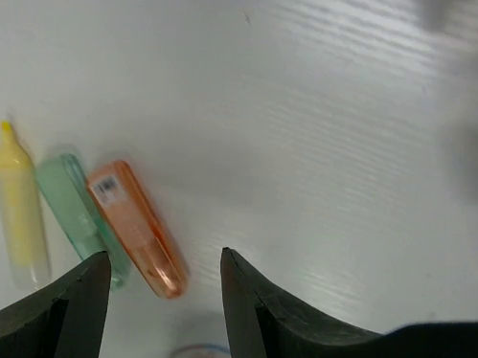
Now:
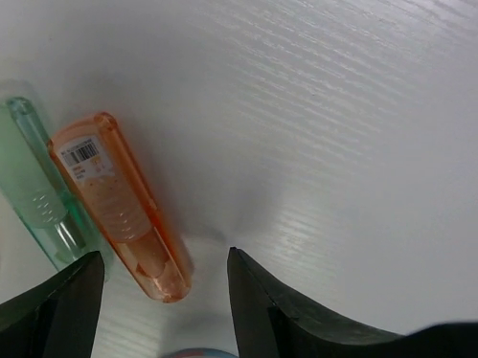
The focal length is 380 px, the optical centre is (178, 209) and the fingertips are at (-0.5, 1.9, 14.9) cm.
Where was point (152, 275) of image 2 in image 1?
[157, 275]
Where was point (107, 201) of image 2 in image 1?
[123, 219]
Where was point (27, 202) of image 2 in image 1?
[71, 224]
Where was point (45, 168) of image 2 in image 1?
[84, 200]
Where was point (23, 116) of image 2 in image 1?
[71, 165]
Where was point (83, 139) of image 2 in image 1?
[106, 176]
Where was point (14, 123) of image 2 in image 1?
[65, 170]
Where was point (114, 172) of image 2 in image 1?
[127, 198]
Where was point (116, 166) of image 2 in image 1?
[128, 193]
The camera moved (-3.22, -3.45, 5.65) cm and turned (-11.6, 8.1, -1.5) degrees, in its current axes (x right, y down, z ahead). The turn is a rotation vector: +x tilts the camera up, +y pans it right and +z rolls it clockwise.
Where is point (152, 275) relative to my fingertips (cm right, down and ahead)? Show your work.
Same point in image 1: (157, 275)
Lens distortion: small
With the camera's turn undone = (157, 275) rotated by (11.6, -8.1, 1.5) degrees = (102, 196)
Disparity in y = 196 - 275 = -79 px
Pixels from centre = 196 - 209 = -13 px
Depth = (focal length * move down - pixels from centre * move ahead) / disparity = (380 * (-3.45) - (-13) * 5.65) / (-79) = (-1311 - (-73.45)) / (-79) = -1237.55 / (-79) = 15.7 cm
Right of the camera = (x - centre x) * depth / focal length = (152 - 178) * 15.7 / 380 = -1.1 cm
Down from the camera = (y - centre y) * depth / focal length = (275 - 209) * 15.7 / 380 = 2.7 cm
Offset = (right, down, depth) - fingertips = (-1.1, 2.7, 15.7) - (-0.5, 1.9, 14.9) = (-0.6, 0.8, 0.8) cm
If I closed now, would that point be between the fingertips? maybe
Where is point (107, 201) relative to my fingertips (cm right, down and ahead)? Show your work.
Same point in image 1: (123, 219)
Lens distortion: small
With the camera's turn undone = (123, 219) rotated by (11.6, -8.1, 1.5) degrees = (66, 138)
Disparity in y = 138 - 201 = -63 px
Pixels from centre = 138 - 209 = -71 px
Depth = (focal length * move down - pixels from centre * move ahead) / disparity = (380 * (-3.45) - (-71) * 5.65) / (-63) = (-1311 - (-401.15)) / (-63) = -909.85 / (-63) = 14.4 cm
Right of the camera = (x - centre x) * depth / focal length = (107 - 178) * 14.4 / 380 = -2.7 cm
Down from the camera = (y - centre y) * depth / focal length = (201 - 209) * 14.4 / 380 = -0.3 cm
Offset = (right, down, depth) - fingertips = (-2.7, -0.3, 14.4) - (-0.5, 1.9, 14.9) = (-2.2, -2.2, -0.5) cm
If I closed now, would that point be between the fingertips? no
